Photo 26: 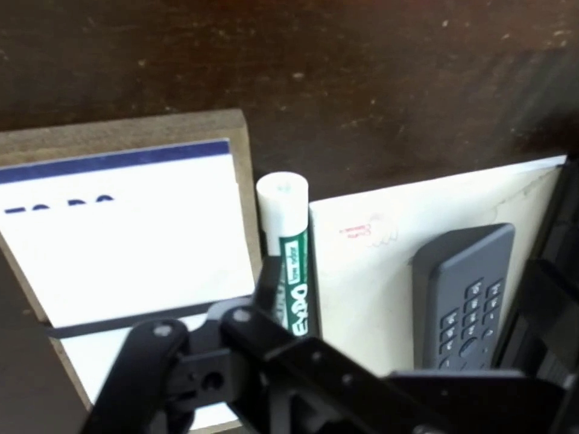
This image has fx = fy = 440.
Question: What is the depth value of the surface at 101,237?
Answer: 14.6 centimeters

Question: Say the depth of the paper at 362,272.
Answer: 20.0 centimeters

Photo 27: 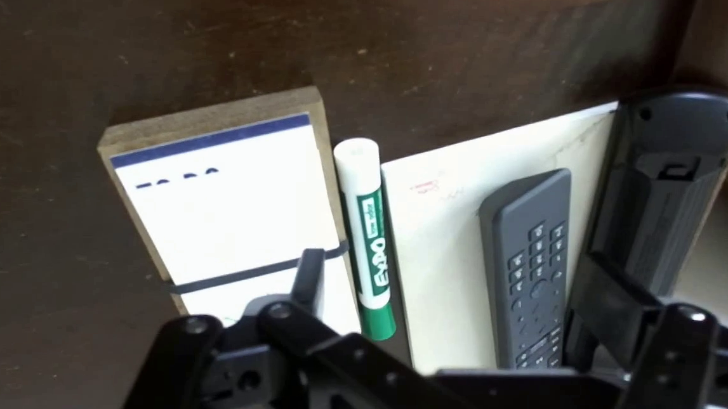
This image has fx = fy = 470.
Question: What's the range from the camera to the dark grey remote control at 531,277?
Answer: 23.2 centimeters

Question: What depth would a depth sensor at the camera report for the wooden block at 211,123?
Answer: 16.9 centimeters

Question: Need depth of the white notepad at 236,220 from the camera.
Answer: 18.6 centimeters

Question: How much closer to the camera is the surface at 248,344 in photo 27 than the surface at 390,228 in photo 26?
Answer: 8.0 centimeters

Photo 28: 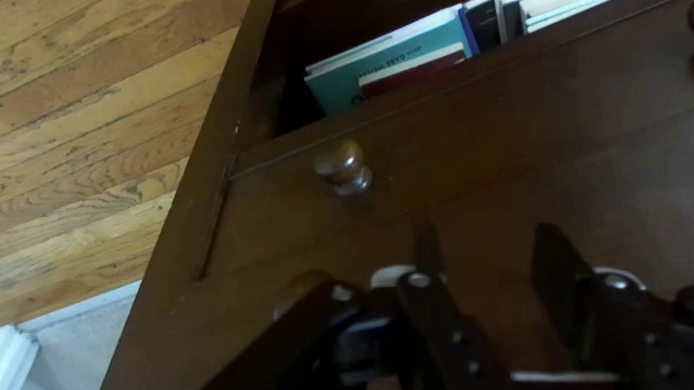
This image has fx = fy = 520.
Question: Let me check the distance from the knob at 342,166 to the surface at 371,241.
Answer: 5.0 centimeters

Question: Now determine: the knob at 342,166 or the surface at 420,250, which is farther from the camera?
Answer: The knob at 342,166

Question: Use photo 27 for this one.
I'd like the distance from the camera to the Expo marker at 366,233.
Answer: 20.7 centimeters

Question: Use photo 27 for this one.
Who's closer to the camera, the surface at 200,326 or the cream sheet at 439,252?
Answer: The surface at 200,326

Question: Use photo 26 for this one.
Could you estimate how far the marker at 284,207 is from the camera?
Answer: 15.9 centimeters

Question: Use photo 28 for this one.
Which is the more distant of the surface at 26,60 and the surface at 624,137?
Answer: The surface at 26,60

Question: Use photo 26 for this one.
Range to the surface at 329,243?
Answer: 18.9 centimeters

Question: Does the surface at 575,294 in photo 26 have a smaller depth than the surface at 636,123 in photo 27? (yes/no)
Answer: Yes

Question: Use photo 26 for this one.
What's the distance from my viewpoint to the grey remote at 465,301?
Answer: 18.4 centimeters

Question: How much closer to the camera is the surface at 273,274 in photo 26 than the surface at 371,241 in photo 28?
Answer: 8.9 centimeters

